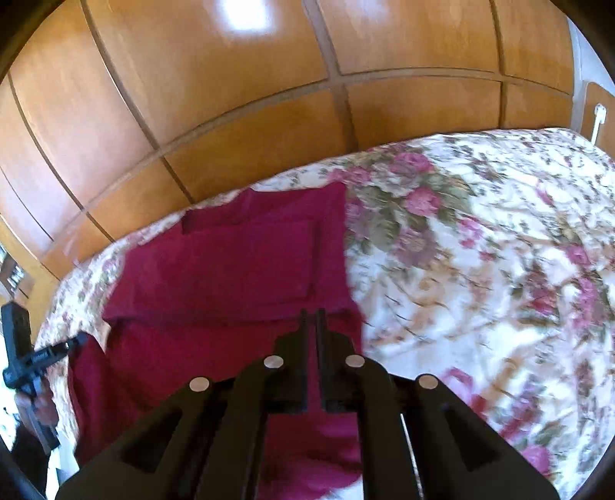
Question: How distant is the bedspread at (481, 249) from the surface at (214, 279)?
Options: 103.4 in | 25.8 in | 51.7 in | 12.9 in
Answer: 12.9 in

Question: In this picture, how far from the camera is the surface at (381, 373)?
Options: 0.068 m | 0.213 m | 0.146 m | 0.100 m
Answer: 0.068 m

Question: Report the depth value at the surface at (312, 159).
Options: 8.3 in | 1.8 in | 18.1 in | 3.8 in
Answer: 18.1 in

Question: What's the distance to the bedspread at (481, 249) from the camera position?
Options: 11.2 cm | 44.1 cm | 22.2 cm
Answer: 22.2 cm

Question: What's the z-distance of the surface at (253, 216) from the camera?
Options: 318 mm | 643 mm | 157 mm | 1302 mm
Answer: 318 mm

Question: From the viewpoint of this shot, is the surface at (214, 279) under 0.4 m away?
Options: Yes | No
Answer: Yes

